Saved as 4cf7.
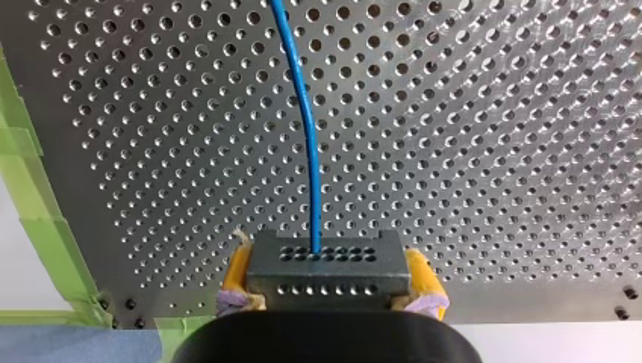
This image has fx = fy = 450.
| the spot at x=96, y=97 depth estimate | 347 mm |
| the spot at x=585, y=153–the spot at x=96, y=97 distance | 380 mm |
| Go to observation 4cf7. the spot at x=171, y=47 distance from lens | 322 mm |
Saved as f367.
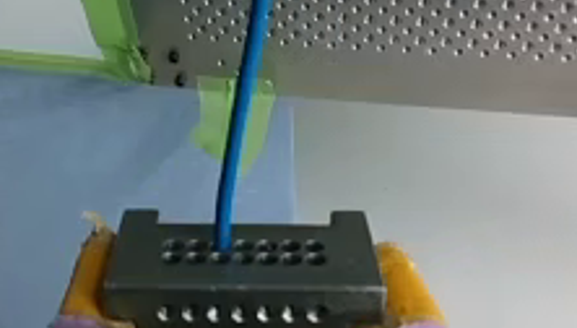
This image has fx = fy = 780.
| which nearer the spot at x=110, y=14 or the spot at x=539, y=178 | The spot at x=110, y=14 |
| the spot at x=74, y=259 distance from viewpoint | 932 mm |
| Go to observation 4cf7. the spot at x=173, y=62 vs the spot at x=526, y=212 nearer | The spot at x=173, y=62 |
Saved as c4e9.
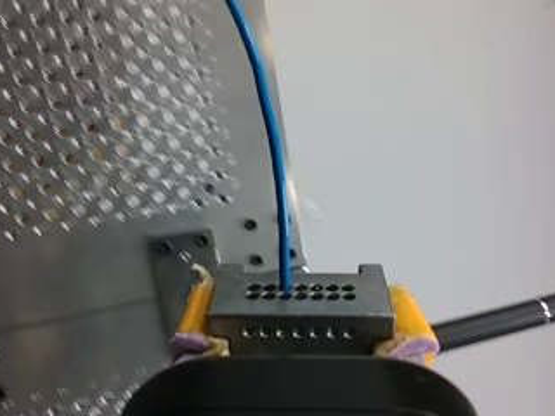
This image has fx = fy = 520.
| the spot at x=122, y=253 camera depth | 416 mm |
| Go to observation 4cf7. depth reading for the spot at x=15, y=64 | 331 mm |
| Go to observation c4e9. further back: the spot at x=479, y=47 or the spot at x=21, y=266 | The spot at x=479, y=47 |
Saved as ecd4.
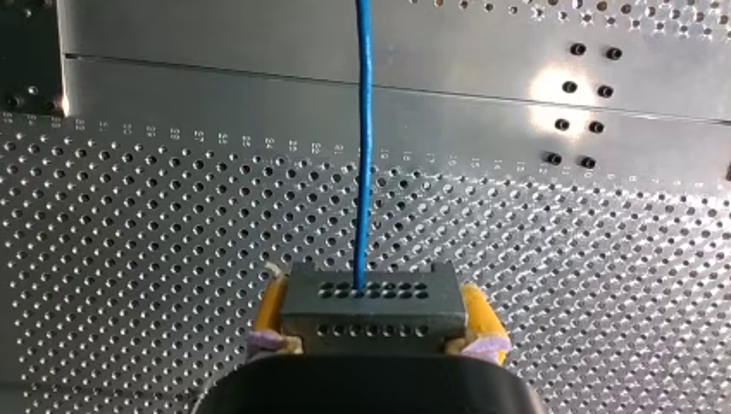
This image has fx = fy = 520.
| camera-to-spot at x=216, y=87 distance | 431 mm |
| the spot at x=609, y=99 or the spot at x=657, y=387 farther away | The spot at x=657, y=387 |
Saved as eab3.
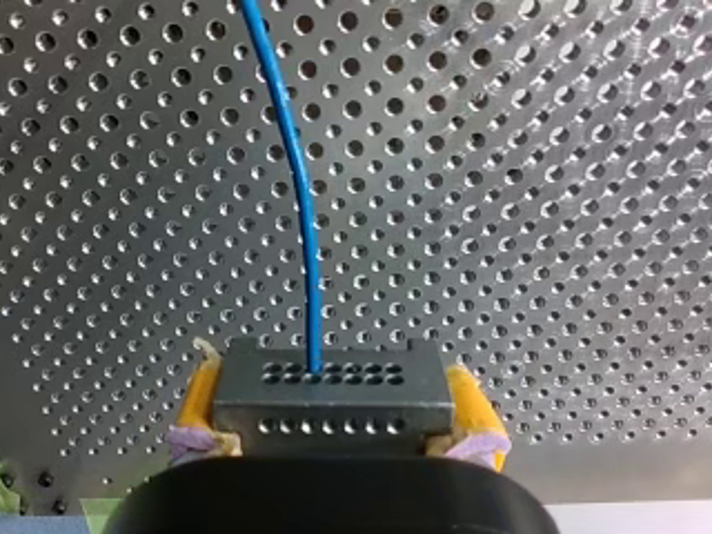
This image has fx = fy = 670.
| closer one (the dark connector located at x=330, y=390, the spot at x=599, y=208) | The dark connector located at x=330, y=390 |
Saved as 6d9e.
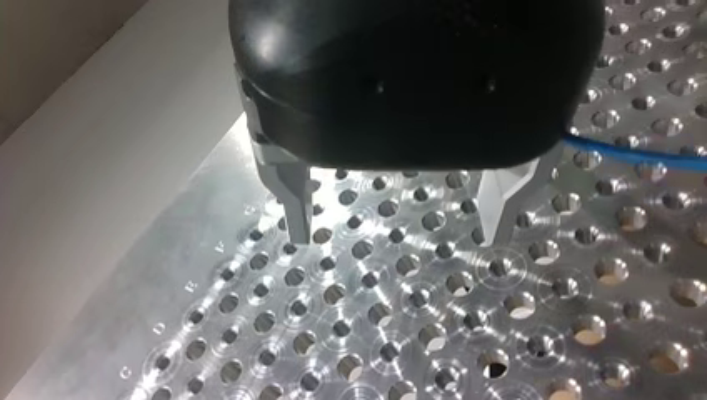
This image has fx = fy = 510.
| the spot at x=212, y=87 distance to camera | 1683 mm |
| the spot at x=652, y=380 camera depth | 132 mm |
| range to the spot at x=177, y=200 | 246 mm |
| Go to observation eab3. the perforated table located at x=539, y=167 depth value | 346 mm |
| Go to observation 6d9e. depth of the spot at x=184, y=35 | 1999 mm |
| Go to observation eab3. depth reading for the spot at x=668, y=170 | 348 mm |
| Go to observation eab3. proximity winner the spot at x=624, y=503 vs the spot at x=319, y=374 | The spot at x=319, y=374 |
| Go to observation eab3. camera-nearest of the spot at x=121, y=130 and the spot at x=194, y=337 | The spot at x=121, y=130 |
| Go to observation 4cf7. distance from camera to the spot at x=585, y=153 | 360 mm |
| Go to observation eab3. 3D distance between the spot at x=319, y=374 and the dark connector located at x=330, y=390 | 5 mm |
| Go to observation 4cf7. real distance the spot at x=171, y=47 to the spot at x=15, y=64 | 117 mm |
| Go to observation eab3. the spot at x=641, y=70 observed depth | 321 mm |
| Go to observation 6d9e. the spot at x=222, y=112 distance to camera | 1569 mm |
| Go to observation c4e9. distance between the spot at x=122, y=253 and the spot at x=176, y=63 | 156 mm |
